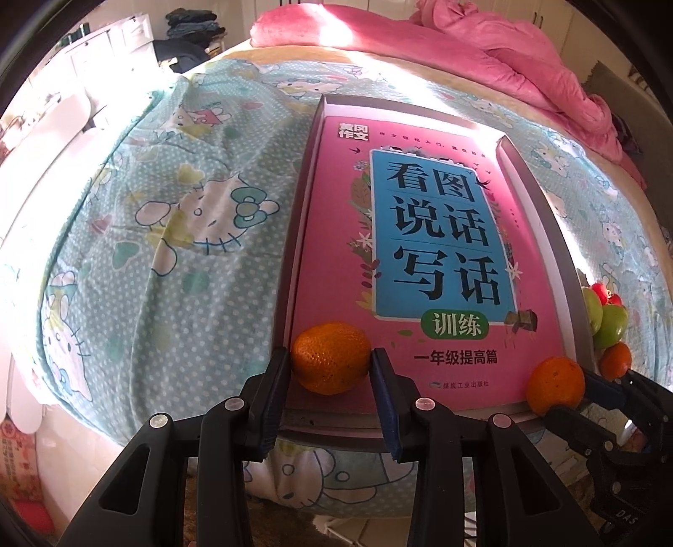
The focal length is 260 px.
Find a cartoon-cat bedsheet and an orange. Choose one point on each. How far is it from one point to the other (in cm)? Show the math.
Cartoon-cat bedsheet: at (157, 287), depth ≈ 14.7 cm
Orange: at (330, 354), depth ≈ 10.9 cm
Gap across the image ≈ 12.0 cm
Depth gap = 14.7 - 10.9 = 3.8 cm
Straight-line distance = √(gap across the image² + depth gap²) = √(12.0² + 3.8²) = 12.6 cm
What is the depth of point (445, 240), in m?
0.181
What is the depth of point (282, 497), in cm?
12.0
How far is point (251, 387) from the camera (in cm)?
9.0
